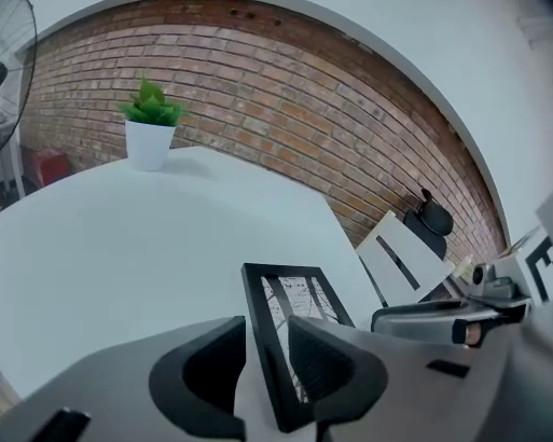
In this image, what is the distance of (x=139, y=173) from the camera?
26.6 centimetres

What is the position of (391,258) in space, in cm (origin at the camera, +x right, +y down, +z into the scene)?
(44.6, 13.6, 54.8)

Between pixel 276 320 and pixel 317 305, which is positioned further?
pixel 317 305

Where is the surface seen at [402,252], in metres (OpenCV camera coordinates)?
(0.455, 0.106, 0.500)

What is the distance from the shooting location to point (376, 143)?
0.655 meters

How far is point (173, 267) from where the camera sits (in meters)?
0.142

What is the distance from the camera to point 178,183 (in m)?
0.292

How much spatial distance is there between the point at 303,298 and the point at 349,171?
70.9 centimetres

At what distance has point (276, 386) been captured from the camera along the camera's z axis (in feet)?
0.320

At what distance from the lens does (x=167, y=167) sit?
33.6 cm

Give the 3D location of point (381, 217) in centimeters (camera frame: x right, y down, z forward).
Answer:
(57.4, -2.8, 81.8)

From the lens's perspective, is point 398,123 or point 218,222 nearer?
point 218,222

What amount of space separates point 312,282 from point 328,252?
5.01 inches

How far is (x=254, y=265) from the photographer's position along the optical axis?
0.576ft

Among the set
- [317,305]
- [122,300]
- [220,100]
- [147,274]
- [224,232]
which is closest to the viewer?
[122,300]

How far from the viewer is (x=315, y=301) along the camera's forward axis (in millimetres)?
165

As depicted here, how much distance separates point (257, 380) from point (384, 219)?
747mm

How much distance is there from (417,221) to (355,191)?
1.079 ft

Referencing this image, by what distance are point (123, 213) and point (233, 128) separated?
23.91 inches

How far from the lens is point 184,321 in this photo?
10.5 cm

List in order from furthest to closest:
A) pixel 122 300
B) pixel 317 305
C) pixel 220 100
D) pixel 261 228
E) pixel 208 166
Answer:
1. pixel 220 100
2. pixel 208 166
3. pixel 261 228
4. pixel 317 305
5. pixel 122 300

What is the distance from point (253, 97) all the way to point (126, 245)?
69.8cm

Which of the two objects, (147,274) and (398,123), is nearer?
(147,274)
